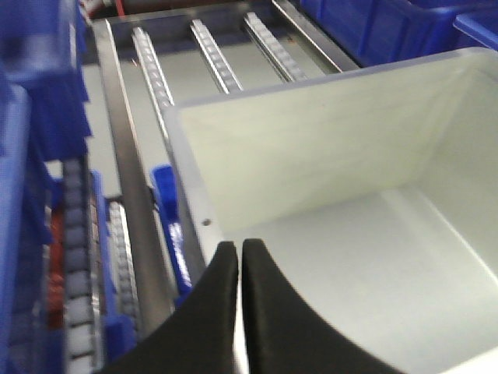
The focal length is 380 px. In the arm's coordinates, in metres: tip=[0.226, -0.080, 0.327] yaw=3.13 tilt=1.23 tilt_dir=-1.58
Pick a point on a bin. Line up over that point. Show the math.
Bin: at (311, 156)
Where the gripper would land: below the picture
Offset right in the picture ≈ 0.091 m
Offset up in the picture ≈ 0.289 m
Picture right, in the arm's axes = (cos(yaw), sin(yaw)) = (cos(3.13), sin(3.13)) = (-1.000, 0.012)
Picture up, in the arm's axes = (-sin(yaw), cos(yaw)) = (-0.012, -1.000)
Move = offset right · picture right + offset up · picture up = 0.091 · (-1.000, 0.012) + 0.289 · (-0.012, -1.000) = (-0.094, -0.288) m
New position = tip + move = (0.226, -0.080) + (-0.094, -0.288) = (0.132, -0.368) m
Distance to move = √((-0.094)² + (-0.288)²) = 0.303 m
Lined up before moving (within 0.02 m)? 0.303 ≥ 0.02, so no
